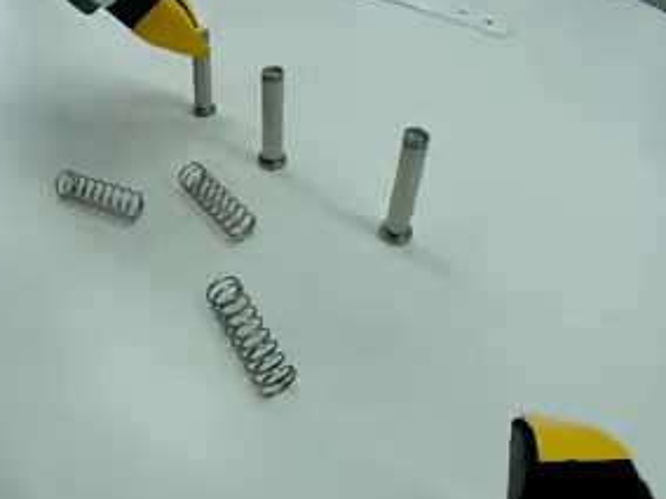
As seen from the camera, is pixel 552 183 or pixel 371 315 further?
pixel 552 183

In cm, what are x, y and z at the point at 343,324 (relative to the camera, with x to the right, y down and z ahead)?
(0.5, 3.2, 21.0)

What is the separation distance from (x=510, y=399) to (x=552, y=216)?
128 millimetres

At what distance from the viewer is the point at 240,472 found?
159 mm

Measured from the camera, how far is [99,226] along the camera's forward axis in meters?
0.234

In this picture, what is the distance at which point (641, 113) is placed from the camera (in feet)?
1.287

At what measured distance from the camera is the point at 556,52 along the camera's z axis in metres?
0.467

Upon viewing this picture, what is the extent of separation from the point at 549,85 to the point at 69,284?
1.359 ft

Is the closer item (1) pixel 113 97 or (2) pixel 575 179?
(2) pixel 575 179

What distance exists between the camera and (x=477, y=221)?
0.264m

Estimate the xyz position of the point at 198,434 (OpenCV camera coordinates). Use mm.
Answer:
(-46, 69, 166)

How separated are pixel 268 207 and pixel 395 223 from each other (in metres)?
0.067

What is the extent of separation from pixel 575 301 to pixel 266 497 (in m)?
0.172

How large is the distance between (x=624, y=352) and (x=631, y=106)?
0.993ft

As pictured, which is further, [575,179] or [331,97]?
[331,97]

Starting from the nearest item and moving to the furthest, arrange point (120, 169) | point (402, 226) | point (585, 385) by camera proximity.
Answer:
point (585, 385)
point (402, 226)
point (120, 169)

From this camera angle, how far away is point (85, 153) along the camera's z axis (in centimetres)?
27.7

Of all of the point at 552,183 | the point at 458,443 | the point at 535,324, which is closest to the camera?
the point at 458,443

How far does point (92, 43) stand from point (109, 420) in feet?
1.251

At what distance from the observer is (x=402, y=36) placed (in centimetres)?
44.7

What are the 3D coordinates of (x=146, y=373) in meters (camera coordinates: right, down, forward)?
(-0.071, 0.051, 0.181)

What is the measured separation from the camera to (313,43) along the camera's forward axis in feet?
1.372

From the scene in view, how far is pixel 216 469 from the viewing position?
6.23 inches
